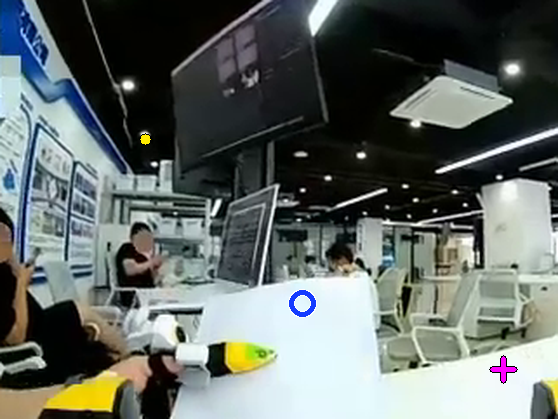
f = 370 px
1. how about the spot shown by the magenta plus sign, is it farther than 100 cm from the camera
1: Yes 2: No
2
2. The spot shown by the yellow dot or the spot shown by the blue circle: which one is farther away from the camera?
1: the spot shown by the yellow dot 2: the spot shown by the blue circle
1
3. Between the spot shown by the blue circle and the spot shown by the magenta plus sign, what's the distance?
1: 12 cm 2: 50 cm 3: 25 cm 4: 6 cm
2
